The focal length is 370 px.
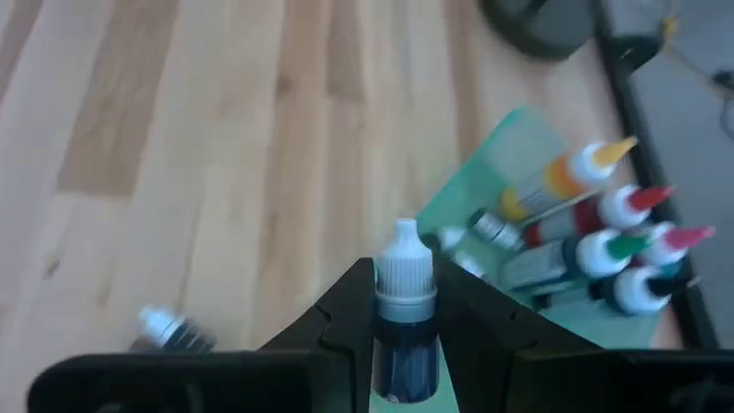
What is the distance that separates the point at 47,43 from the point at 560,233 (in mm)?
423

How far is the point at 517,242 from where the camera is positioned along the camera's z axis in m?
0.328

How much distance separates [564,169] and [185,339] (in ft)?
0.940

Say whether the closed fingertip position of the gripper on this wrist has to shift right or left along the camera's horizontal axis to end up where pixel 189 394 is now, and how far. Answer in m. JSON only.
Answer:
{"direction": "left", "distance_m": 0.028}

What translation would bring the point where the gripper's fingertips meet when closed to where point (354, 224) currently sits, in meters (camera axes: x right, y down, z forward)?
(-0.021, -0.006, 0.191)

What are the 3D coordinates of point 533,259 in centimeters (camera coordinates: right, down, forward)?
(12.9, 3.9, 28.8)

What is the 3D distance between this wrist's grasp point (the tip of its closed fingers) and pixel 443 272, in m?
0.017

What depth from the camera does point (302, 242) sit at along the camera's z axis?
0.924 feet

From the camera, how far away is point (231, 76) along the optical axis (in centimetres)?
31.2

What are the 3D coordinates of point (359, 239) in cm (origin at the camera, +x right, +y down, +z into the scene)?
(-0.6, 2.4, 29.7)

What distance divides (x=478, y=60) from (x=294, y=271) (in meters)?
0.309

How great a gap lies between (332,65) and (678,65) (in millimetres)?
2816

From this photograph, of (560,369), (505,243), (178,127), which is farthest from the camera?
(505,243)

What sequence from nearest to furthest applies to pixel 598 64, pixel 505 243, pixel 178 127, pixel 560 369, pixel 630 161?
pixel 560 369 → pixel 178 127 → pixel 505 243 → pixel 630 161 → pixel 598 64

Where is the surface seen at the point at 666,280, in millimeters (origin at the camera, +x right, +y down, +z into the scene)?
(188, 45, 232)

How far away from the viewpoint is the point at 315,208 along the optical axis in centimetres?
29.5

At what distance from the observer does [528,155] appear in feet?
1.100

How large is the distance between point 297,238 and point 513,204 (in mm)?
192

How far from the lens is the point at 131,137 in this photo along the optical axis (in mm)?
270

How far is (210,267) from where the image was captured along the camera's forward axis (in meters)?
0.256

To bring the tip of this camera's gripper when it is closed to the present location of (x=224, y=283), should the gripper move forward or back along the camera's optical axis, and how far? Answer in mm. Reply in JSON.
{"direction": "forward", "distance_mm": 146}

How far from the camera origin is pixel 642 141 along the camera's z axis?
0.423 meters

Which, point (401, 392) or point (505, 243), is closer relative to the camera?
point (401, 392)

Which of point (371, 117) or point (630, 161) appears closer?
point (371, 117)

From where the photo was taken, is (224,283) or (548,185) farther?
(548,185)

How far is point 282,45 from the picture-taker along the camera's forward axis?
340 millimetres

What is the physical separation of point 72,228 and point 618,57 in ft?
1.952
